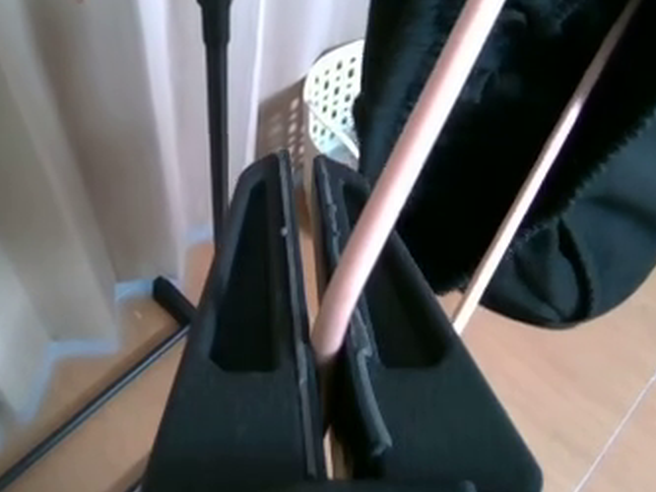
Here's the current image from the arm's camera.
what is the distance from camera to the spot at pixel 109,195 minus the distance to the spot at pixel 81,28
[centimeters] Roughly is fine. 28
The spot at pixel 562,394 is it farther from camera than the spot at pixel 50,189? Yes.
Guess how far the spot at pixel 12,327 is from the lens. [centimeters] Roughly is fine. 107
